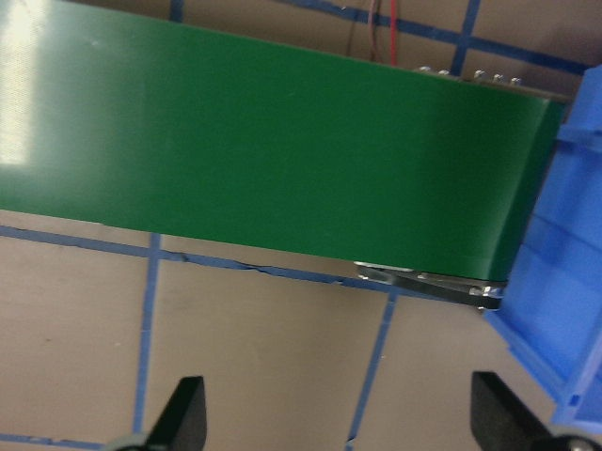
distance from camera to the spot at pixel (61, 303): 42.0 cm
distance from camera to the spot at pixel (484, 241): 35.4 cm
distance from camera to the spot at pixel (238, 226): 33.1 cm
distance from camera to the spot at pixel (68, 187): 31.3 cm
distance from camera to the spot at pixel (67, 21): 28.2 cm
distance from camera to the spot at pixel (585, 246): 34.8 cm
